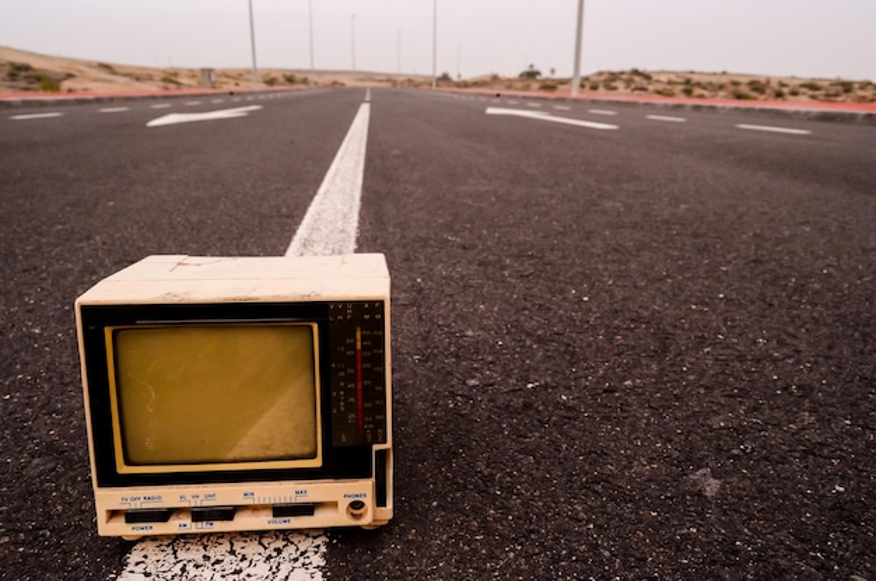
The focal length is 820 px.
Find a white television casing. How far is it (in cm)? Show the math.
Location: (230, 308)
Opposite edges: (87, 415), (389, 375)
Span in the image = sqrt((389 - 87)**2 + (415 - 375)**2) = 305 px
Physical span ~ 16.0 cm
Distance from the camera = focal length * physical span / span in the image = 820 * 16.0 / 305 = 43.0 cm
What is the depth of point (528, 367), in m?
0.632
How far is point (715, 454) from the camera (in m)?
0.518
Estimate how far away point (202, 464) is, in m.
0.434
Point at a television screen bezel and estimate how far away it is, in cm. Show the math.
Location: (212, 317)
Opposite edges: (86, 364), (371, 445)
Span in the image = sqrt((371 - 86)**2 + (445 - 364)**2) = 296 px
Physical span ~ 15.1 cm
Distance from the camera = focal length * physical span / span in the image = 820 * 15.1 / 296 = 41.8 cm
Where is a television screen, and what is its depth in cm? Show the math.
Location: (213, 396)
Opposite edges: (112, 396), (316, 394)
Span in the image = sqrt((316 - 112)**2 + (396 - 394)**2) = 204 px
Physical span ~ 10.8 cm
Distance from the camera = focal length * physical span / span in the image = 820 * 10.8 / 204 = 43.4 cm
